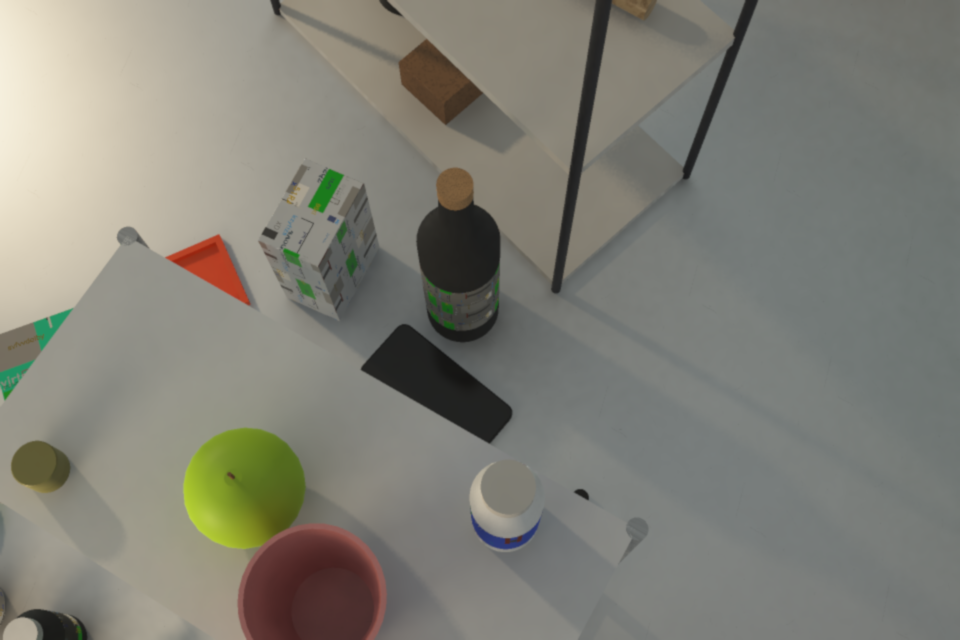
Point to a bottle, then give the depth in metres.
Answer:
(506, 505), 0.602 metres

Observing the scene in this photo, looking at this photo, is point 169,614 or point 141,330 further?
point 169,614

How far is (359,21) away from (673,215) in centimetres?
42.2

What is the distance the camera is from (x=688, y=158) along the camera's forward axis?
1.184 meters

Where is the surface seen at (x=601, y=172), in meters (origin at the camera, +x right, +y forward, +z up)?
(0.132, 1.217, 0.161)

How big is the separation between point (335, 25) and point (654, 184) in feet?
1.340

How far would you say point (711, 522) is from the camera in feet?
3.629

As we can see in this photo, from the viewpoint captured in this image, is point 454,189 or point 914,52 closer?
point 454,189

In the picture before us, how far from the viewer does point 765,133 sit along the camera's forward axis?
124.3 centimetres

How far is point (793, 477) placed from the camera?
3.674 ft

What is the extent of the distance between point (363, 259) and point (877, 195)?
1.846 feet

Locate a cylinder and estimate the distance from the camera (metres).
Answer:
(40, 467), 0.699 metres

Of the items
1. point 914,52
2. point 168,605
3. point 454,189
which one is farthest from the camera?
point 914,52

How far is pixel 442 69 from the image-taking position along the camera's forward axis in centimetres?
120.4

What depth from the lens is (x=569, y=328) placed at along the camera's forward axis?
1.172 meters

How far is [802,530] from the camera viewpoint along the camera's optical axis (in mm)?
1103

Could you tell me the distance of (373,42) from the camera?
127.1cm

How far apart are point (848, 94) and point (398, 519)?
814 mm

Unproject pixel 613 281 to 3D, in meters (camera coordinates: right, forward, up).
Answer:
(0.142, 1.188, 0.041)
